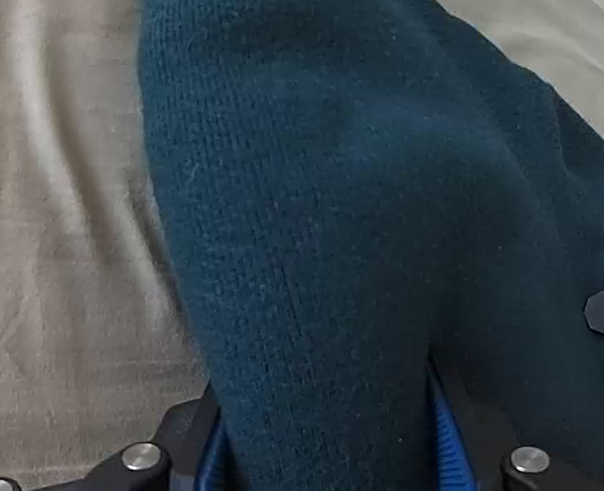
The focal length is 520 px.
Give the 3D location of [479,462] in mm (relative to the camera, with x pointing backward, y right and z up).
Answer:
(-78, 30, -37)

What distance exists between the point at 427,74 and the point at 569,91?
253mm

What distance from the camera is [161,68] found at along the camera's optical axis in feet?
0.384

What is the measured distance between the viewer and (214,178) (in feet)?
0.354

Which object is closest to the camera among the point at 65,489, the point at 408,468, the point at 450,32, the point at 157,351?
the point at 65,489

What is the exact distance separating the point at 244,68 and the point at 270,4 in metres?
0.021

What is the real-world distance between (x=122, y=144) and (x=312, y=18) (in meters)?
0.063

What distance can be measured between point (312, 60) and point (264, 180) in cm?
4.0

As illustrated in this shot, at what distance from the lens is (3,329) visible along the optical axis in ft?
0.340

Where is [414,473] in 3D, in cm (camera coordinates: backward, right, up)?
(-9.7, 2.3, -4.7)

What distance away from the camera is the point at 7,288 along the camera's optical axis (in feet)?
0.350

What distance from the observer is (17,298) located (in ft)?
0.353

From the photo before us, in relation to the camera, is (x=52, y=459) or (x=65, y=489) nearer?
(x=65, y=489)

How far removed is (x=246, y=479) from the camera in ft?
0.303

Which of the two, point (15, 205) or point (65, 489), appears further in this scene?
point (15, 205)

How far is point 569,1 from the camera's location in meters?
0.409

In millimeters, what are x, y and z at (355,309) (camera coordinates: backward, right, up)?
(-102, 11, -13)

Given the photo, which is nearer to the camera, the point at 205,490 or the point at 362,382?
the point at 205,490

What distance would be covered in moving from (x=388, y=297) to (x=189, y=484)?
5.5cm

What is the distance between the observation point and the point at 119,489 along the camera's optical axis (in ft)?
0.232

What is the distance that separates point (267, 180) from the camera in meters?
0.107

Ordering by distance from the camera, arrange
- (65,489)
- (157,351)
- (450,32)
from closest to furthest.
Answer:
(65,489) < (157,351) < (450,32)

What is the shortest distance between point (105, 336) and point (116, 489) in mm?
53
